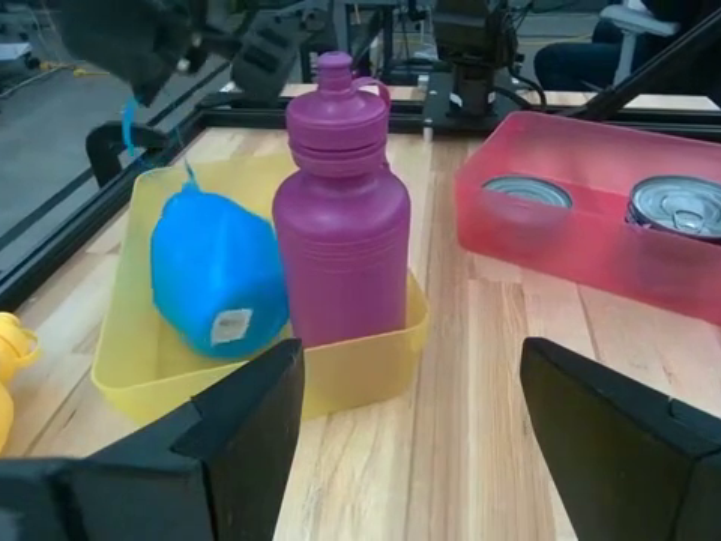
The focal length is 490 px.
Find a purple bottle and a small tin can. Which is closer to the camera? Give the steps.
Purple bottle: at (341, 202), depth ≈ 23.5 cm
Small tin can: at (682, 205), depth ≈ 37.1 cm
Compare the depths: 23.5 < 37.1
Answer: purple bottle
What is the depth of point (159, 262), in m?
0.308
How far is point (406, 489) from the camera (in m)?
0.269
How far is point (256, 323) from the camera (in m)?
0.310
